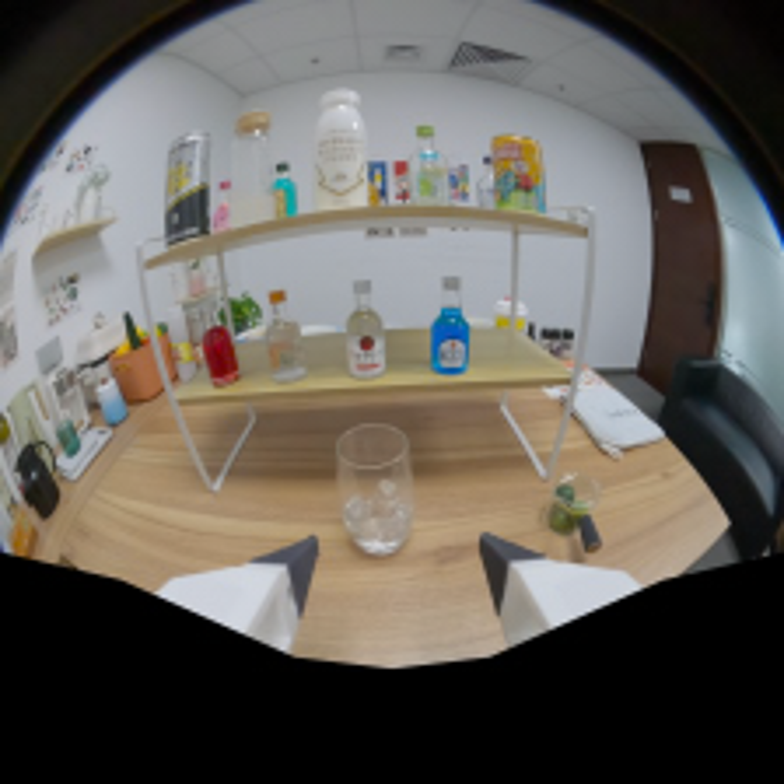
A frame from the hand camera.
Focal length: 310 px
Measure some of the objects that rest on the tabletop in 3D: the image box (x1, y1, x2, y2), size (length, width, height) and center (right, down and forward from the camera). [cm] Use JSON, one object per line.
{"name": "clear drinking glass", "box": [336, 424, 413, 556], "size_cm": [6.4, 6.3, 13.5], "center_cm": [-1.4, 10.7, 28.5]}

